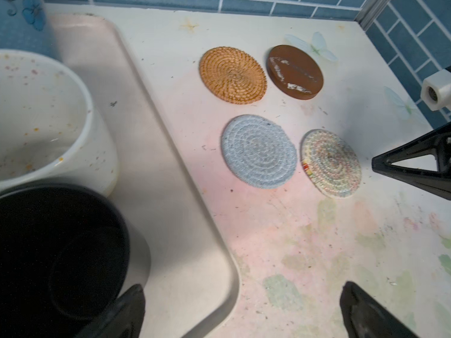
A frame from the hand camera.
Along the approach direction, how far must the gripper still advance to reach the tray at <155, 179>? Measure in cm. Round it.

14 cm

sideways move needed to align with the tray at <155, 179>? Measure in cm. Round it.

left 9 cm

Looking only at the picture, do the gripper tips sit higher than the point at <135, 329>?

yes

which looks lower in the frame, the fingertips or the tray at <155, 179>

the fingertips

